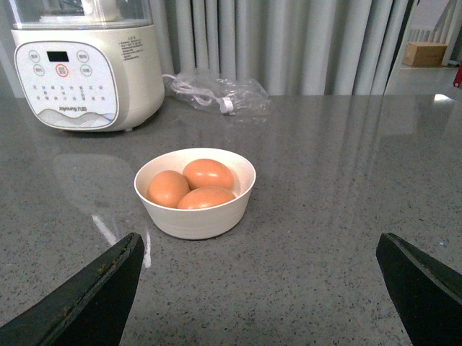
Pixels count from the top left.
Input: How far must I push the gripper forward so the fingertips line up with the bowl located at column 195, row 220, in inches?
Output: 4.7
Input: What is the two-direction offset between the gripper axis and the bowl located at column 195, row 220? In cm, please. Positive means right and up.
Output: [-3.9, -8.7]
